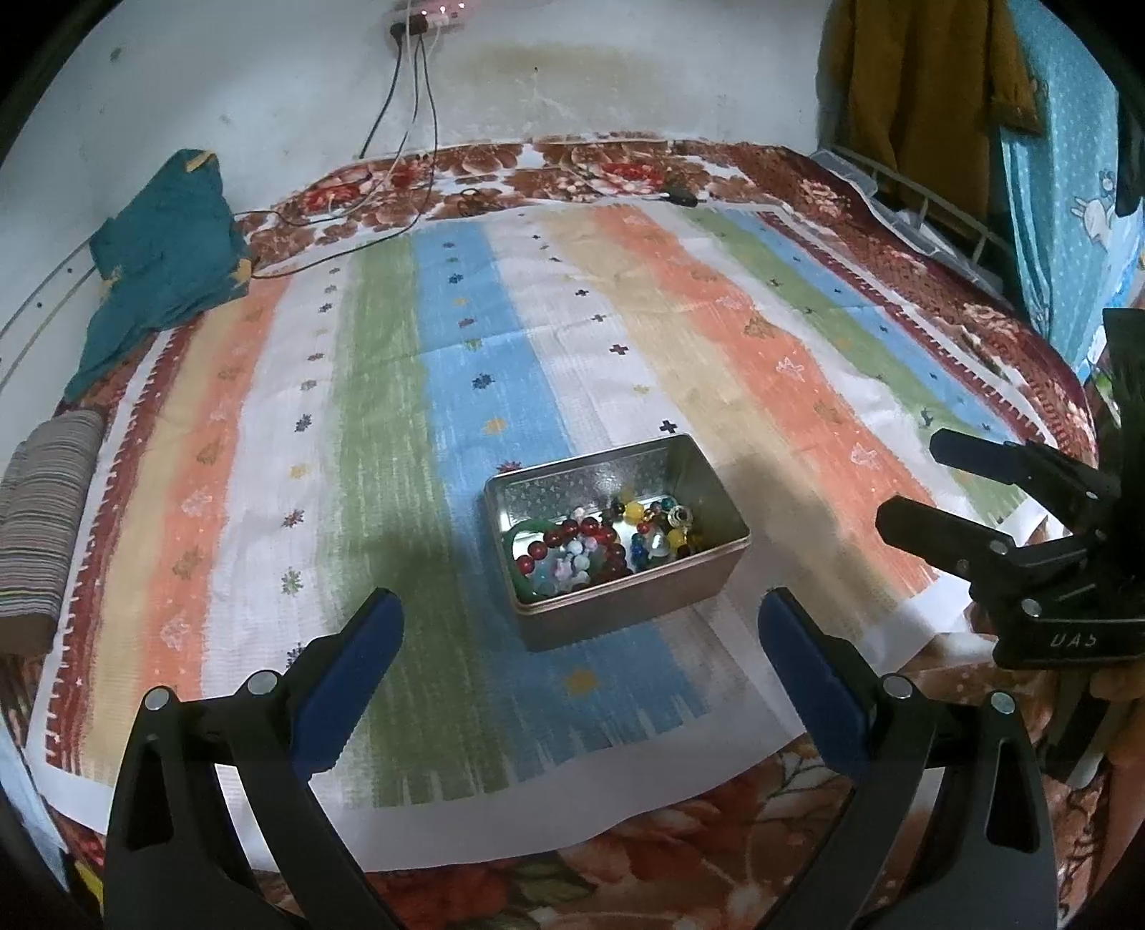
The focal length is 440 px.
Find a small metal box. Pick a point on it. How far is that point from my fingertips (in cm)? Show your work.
Where the fingertips would meet: pixel (579, 586), depth: about 13.1 cm
Small metal box: pixel (670, 466), depth: about 31.4 cm
Ahead = object depth - fingertip depth = 31.4 - 13.1 = 18.3 cm
Right of the fingertips: about 6.5 cm
Down from the fingertips: about -3.9 cm
Distance = sqrt(ahead^2 + right^2 + down^2) = sqrt(18.3^2 + 6.5^2 + (-3.9)^2) = 19.8 cm
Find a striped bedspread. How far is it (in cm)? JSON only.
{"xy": [304, 450], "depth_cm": 35.4}
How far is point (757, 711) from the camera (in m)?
0.212
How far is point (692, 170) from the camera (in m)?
0.856
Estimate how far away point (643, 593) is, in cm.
24.0
